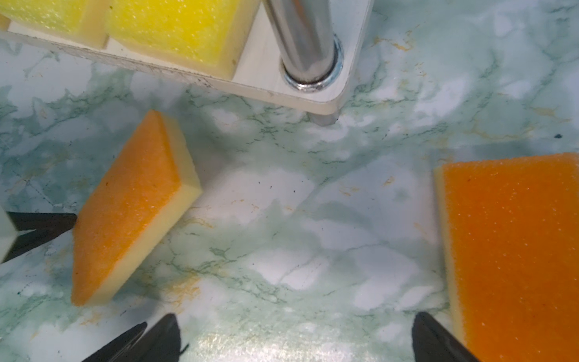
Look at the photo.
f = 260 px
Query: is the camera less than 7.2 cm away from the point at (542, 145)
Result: no
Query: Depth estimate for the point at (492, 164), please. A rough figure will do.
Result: 15 cm or so.
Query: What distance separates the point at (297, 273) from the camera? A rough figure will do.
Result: 18 cm, roughly.
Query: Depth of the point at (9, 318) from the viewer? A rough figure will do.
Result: Close to 23 cm.
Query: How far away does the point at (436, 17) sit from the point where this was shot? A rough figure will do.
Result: Depth: 18 cm.
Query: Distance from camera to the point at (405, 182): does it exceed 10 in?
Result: no
